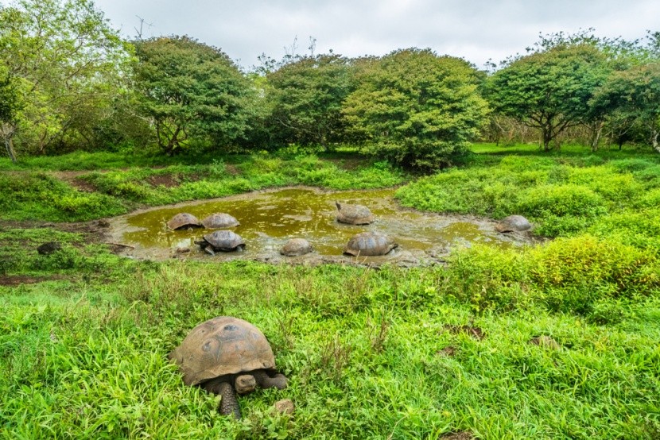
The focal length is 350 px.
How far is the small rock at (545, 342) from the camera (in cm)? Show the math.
Endpoints: (530, 339), (561, 348)
Real span: about 36.4 cm
Span in pixels = sqrt((561 - 530)^2 + (348 - 339)^2) = 32 px
Distance = focal length * real span / span in pixels = 350 * 36.4 / 32 = 398.1 cm
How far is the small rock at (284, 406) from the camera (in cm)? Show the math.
Endpoints: (273, 406), (294, 406)
Real span: about 19.3 cm
Span in pixels = 294 - 273 = 21 px
Distance = focal length * real span / span in pixels = 350 * 19.3 / 21 = 321.7 cm
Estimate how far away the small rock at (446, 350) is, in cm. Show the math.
Endpoints: (437, 351), (456, 350)
Real span: about 21.3 cm
Span in pixels = sqrt((456 - 437)^2 + (351 - 350)^2) = 19 px
Distance = focal length * real span / span in pixels = 350 * 21.3 / 19 = 392.4 cm
